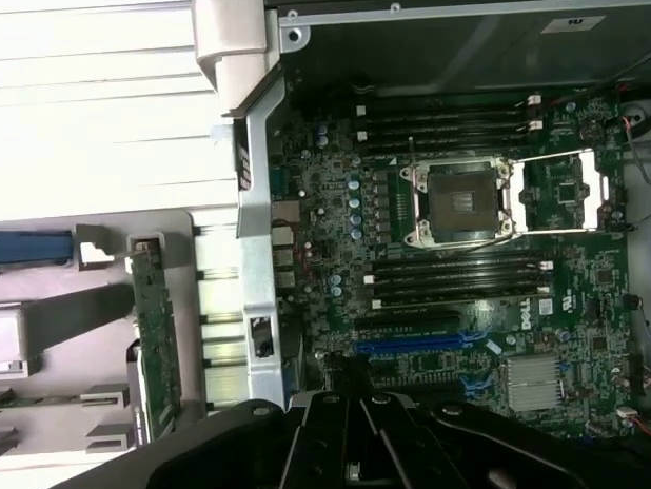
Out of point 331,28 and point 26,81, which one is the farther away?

Point 26,81

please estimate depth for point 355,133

34.4 cm

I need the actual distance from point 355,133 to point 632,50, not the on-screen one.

20.0 cm

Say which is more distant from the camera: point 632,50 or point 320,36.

Point 632,50

